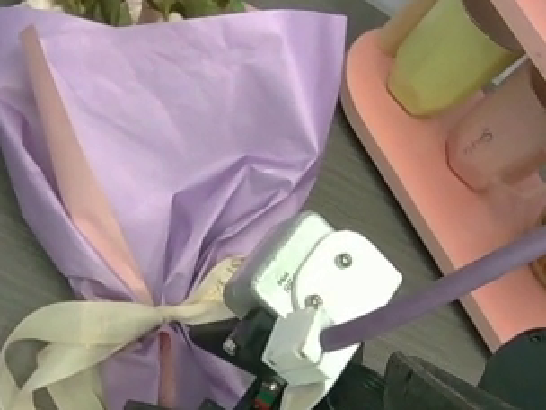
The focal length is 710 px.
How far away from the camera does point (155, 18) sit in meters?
0.58

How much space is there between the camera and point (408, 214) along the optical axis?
63.5cm

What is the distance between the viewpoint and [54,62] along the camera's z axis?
0.43 metres

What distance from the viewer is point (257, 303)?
0.24 meters

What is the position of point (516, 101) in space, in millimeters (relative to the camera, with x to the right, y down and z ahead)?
(191, -80, 592)

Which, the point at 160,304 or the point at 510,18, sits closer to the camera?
the point at 160,304

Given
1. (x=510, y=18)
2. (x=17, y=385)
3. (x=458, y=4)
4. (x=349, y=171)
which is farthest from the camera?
(x=349, y=171)

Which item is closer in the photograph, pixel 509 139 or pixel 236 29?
pixel 236 29

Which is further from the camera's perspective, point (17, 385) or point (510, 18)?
point (510, 18)

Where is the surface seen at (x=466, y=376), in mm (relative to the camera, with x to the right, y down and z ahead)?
(160, 144, 595)

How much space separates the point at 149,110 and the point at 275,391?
23.8 cm

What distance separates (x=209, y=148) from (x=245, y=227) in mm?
59

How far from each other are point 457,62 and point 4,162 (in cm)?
37.2

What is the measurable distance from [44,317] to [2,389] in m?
0.05

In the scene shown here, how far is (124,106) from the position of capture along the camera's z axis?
0.44 m

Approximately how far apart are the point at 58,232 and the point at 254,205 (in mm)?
133

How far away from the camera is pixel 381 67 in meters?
0.69

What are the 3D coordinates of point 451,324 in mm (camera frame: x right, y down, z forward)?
(152, 103, 616)

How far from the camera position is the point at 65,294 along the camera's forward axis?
458mm

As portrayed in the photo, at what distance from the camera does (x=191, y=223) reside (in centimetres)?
46.3

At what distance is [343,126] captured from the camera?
0.67 m

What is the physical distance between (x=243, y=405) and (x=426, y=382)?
0.523 ft

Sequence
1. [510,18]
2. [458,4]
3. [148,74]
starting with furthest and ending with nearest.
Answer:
[458,4], [510,18], [148,74]
